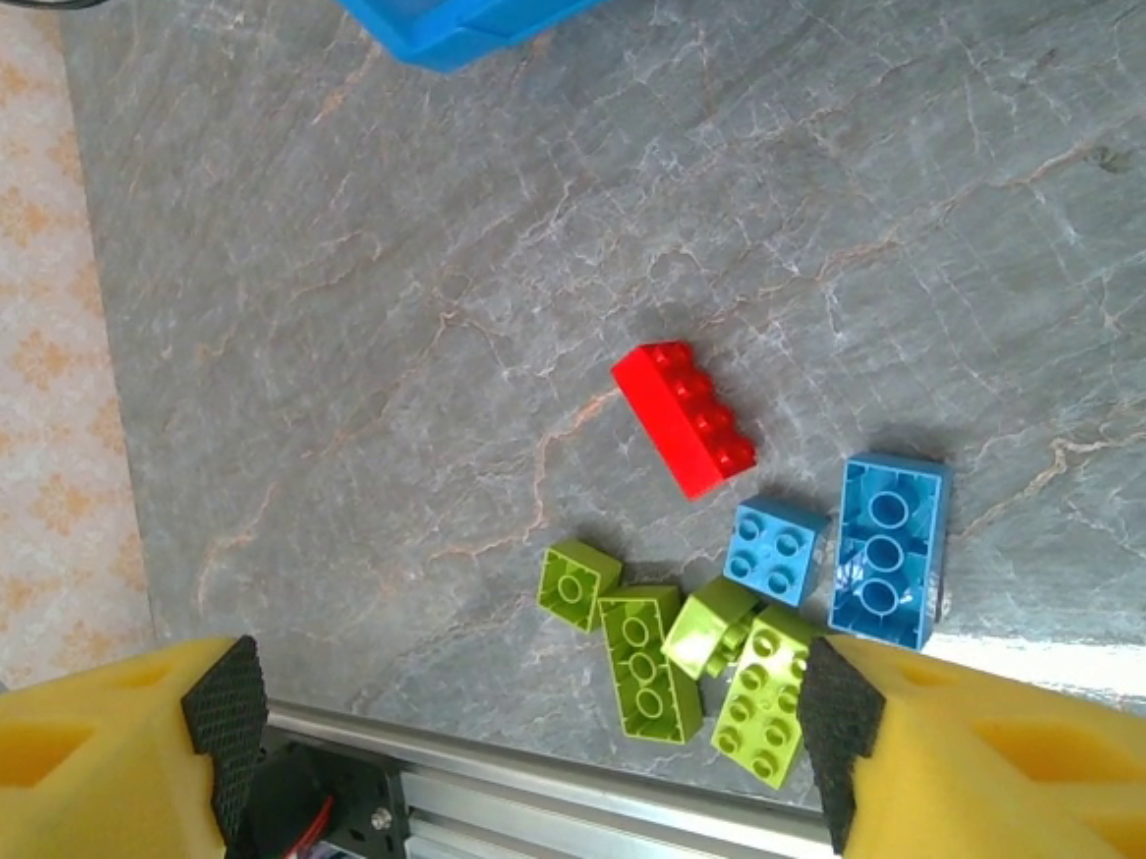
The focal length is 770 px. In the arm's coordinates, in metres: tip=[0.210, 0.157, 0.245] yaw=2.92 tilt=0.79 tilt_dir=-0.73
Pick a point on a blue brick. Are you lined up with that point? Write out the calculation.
Blue brick: pixel (893, 494)
Where the gripper would land if lowered straight down: (968, 429)
Error right in the picture ≈ -0.018 m
Error up in the picture ≈ -0.021 m
Picture right, in the arm's axes = (cos(yaw), sin(yaw)) = (cos(2.92), sin(2.92)) = (-0.976, 0.220)
Picture up, in the arm's axes = (-sin(yaw), cos(yaw)) = (-0.220, -0.976)
Move = error right · picture right + error up · picture up = -0.018 · (-0.976, 0.220) + (-0.021) · (-0.220, -0.976) = (0.022, 0.017) m
Target = tip + move = (0.210, 0.157) + (0.022, 0.017) = (0.232, 0.174) m
Distance to move = √(0.022² + 0.017²) = 0.028 m
Lined up (within 0.02 m)? 0.028 ≥ 0.02, so no
